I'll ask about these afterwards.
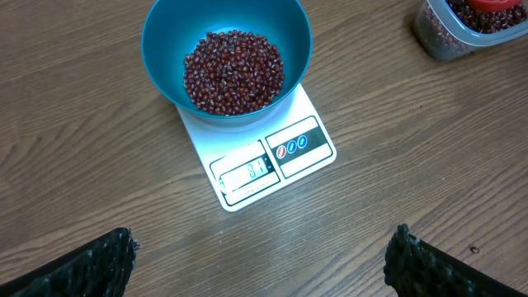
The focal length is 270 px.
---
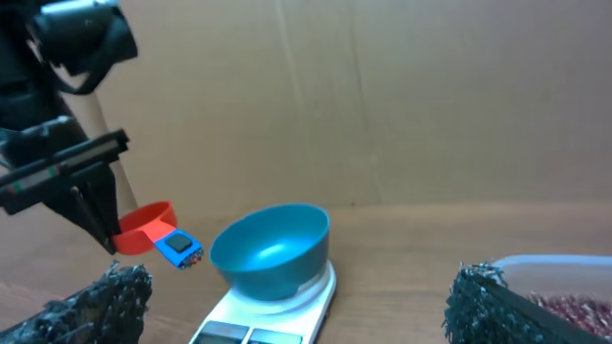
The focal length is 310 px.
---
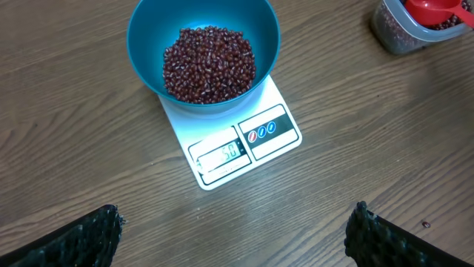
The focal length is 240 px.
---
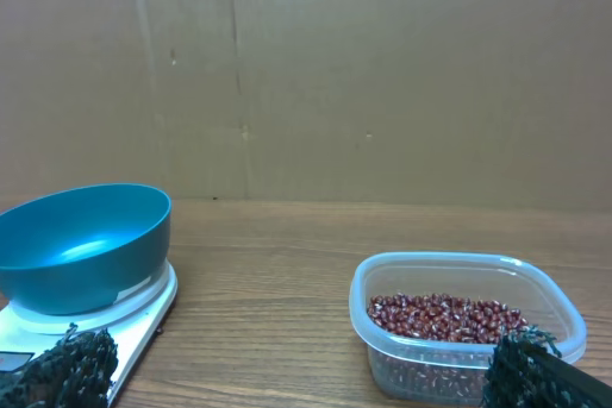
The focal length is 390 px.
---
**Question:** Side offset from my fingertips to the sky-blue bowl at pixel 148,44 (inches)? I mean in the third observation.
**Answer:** left: 4.3 in

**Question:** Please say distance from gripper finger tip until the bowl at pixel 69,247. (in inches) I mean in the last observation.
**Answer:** around 16.2 in

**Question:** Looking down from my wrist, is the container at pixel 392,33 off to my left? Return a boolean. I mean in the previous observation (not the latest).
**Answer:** false

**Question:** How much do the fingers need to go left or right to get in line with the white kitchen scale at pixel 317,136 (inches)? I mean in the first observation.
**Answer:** right: 2.5 in

